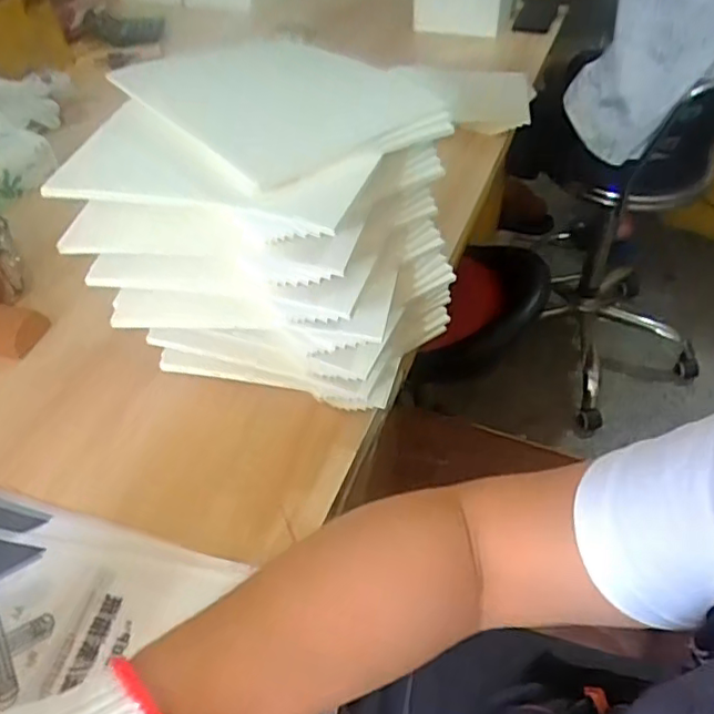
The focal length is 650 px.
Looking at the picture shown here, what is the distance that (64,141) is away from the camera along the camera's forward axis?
111.0 centimetres

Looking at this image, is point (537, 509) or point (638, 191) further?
point (638, 191)

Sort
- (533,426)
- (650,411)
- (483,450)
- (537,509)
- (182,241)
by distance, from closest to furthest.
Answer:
(537,509)
(182,241)
(483,450)
(650,411)
(533,426)

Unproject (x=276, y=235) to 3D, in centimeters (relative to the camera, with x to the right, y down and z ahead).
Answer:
(-5.8, -8.7, 46.9)

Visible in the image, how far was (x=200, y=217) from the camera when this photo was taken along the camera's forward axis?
476 mm

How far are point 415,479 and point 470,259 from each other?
0.429m

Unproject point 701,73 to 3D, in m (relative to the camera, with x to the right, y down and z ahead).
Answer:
(0.549, -0.452, 1.043)

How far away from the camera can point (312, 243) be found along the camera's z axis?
464mm

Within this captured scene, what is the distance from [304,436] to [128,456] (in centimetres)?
19.0

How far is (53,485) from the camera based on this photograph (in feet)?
2.246

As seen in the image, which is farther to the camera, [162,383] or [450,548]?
[162,383]

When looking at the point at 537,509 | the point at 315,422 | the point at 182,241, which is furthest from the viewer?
the point at 315,422

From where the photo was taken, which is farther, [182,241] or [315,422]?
[315,422]

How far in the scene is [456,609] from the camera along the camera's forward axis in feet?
1.091

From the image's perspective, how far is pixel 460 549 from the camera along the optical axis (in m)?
0.327

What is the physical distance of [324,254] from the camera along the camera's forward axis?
47.3cm

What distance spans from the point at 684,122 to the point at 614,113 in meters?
0.118

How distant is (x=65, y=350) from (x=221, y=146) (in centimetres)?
29.6

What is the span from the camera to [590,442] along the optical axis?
1.573 metres

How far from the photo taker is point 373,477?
116.1 centimetres

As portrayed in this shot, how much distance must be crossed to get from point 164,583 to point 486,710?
29.1cm

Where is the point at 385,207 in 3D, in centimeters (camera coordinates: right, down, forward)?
(2.4, -12.6, 55.2)

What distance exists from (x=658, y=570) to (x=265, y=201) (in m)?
0.331
